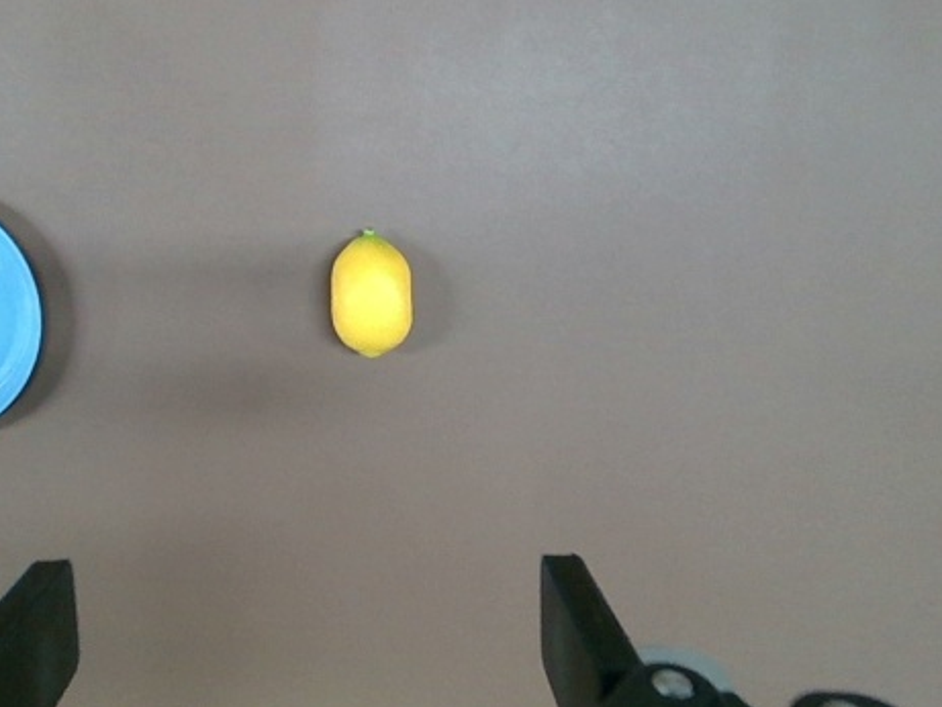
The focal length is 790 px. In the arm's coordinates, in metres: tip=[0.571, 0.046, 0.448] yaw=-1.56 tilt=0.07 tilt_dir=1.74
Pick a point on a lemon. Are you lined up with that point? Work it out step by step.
Lemon: at (368, 276)
Going straight down, the gripper lands at: (377, 297)
Offset right in the image ≈ -0.006 m
Offset up in the image ≈ 0.014 m
Image right, in the arm's axes = (cos(yaw), sin(yaw)) = (cos(-1.56), sin(-1.56)) = (0.011, -1.000)
Image up, in the arm's axes = (-sin(yaw), cos(yaw)) = (1.000, 0.011)
Move = offset right × image right + offset up × image up = -0.006 × (0.011, -1.000) + 0.014 × (1.000, 0.011) = (0.014, 0.006) m
Target = tip + move = (0.571, 0.046) + (0.014, 0.006) = (0.585, 0.052) m
Distance to move = √(0.014² + 0.006²) = 0.015 m
Lined up (within 0.02 m)? 0.015 < 0.02, so yes
